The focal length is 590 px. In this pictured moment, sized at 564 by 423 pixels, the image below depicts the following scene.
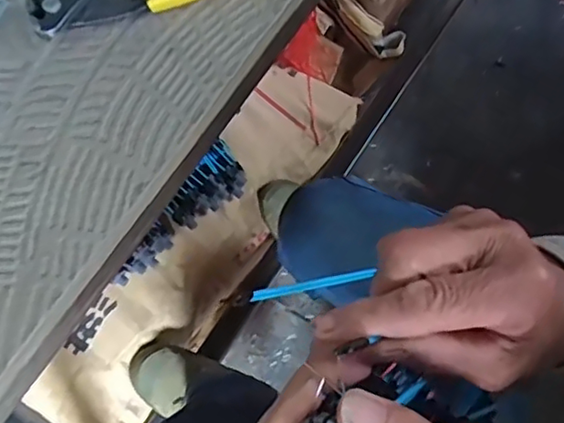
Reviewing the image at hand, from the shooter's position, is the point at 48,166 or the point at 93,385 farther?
the point at 93,385

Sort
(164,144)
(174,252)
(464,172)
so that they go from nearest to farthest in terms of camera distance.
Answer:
1. (164,144)
2. (174,252)
3. (464,172)

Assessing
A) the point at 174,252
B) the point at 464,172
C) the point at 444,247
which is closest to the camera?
the point at 444,247

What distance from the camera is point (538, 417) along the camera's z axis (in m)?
0.370

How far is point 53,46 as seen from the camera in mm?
344

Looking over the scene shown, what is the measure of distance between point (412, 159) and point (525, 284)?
0.859m

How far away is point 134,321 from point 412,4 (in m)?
0.721

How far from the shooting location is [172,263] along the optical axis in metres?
0.871

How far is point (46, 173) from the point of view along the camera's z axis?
326 mm

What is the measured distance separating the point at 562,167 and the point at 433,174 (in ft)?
0.809

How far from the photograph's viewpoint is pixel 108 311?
868mm

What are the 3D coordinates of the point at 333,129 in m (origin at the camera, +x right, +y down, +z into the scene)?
(0.083, -0.132, 0.949)

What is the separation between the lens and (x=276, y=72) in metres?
0.952

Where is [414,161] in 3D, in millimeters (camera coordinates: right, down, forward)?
(242, -90, 1059)

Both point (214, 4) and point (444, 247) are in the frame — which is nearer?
point (444, 247)

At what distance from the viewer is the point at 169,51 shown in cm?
33.7

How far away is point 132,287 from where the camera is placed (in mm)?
858

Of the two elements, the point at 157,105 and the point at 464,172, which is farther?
the point at 464,172

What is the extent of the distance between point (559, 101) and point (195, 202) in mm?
717

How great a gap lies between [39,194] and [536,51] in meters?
1.026

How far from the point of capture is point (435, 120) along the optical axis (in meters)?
1.068

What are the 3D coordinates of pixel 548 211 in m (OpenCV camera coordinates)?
(0.469, 0.002, 1.009)

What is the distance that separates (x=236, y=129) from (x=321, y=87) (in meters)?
0.156
